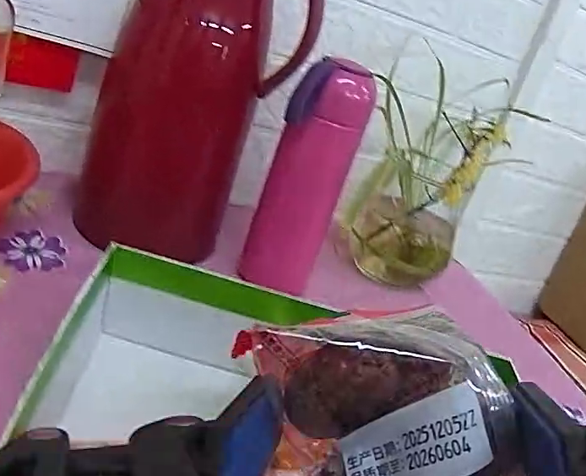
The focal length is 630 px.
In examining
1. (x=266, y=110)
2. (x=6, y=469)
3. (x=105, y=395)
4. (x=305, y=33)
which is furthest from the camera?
(x=266, y=110)

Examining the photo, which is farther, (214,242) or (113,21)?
(214,242)

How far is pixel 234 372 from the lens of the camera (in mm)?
422

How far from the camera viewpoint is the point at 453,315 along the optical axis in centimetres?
60.8

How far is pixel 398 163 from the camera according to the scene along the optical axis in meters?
0.585

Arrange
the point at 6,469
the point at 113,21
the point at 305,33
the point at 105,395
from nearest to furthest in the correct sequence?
the point at 6,469, the point at 105,395, the point at 305,33, the point at 113,21

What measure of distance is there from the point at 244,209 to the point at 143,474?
59.3cm

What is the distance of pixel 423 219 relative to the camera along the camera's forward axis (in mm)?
615

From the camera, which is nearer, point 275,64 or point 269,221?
point 269,221

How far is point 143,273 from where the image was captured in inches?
15.45

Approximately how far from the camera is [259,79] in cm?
50.8

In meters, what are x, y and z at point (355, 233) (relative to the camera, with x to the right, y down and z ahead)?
(0.062, -0.005, 0.625)

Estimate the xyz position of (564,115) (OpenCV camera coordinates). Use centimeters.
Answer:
(34.5, -16.1, 74.6)

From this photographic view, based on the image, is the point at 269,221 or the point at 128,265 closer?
the point at 128,265

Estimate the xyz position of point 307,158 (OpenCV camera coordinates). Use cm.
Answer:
(1.1, -6.2, 49.2)

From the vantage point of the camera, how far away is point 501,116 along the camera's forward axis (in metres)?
0.700

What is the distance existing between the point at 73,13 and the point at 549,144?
58.9cm

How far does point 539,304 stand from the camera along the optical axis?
0.894 m

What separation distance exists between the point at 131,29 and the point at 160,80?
5.1 cm

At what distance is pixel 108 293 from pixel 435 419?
12.34 inches

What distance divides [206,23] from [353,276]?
0.286 meters

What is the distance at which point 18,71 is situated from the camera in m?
0.522
